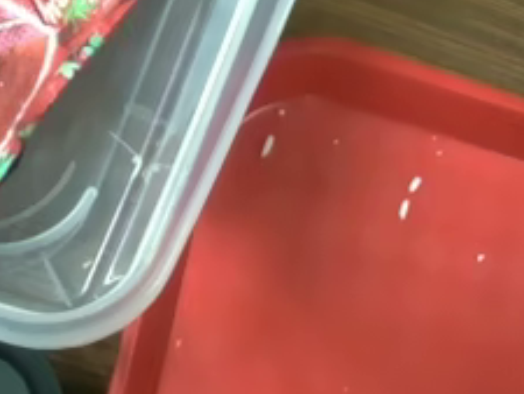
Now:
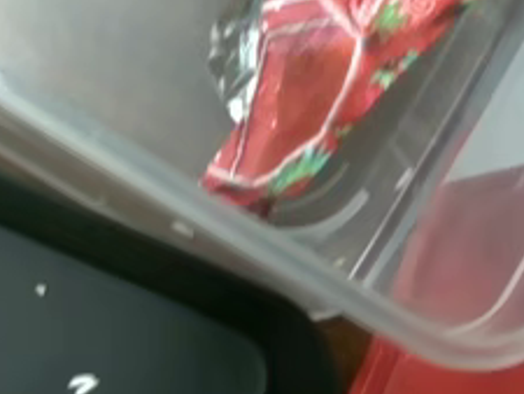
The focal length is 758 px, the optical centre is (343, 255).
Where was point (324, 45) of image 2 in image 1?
[14, 47]
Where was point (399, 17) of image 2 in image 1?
[91, 3]
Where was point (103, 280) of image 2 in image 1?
out of view
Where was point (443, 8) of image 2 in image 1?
out of view
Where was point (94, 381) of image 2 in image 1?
out of view
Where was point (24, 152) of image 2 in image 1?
out of view
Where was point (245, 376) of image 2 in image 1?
out of view
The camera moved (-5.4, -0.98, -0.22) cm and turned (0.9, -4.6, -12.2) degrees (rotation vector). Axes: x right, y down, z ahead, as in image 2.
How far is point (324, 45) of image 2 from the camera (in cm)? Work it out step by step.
Same point in image 1: (14, 47)
Lens distortion: small
With the camera's turn undone = (14, 47) rotated by (-0.9, 4.6, 12.2) degrees = (133, 9)
Disparity in x = 133 − 324 = -191 px
Pixels from centre = 133 − 343 = -210 px
Depth = (focal length × move right − pixels from centre × move ahead) / disparity = (758 × (-5.4) − (-210) × (-0.22)) / (-191) = (-4093.2 − 46.2) / (-191) = -4139.4 / (-191) = 21.7 cm
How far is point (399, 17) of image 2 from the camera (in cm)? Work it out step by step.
Same point in image 1: (91, 3)
Lens distortion: small
With the camera's turn undone = (91, 3) rotated by (-0.9, 4.6, 12.2) degrees = (213, -19)
Disparity in x = 213 − 399 = -186 px
Pixels from centre = 213 − 343 = -130 px
Depth = (focal length × move right − pixels from centre × move ahead) / disparity = (758 × (-5.4) − (-130) × (-0.22)) / (-186) = (-4093.2 − 28.6) / (-186) = -4121.8 / (-186) = 22.2 cm
